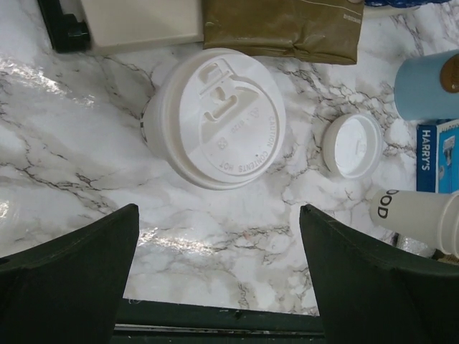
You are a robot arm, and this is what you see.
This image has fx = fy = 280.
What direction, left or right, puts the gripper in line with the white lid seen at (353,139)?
Right
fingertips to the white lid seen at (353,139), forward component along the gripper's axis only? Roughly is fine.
About 20 cm
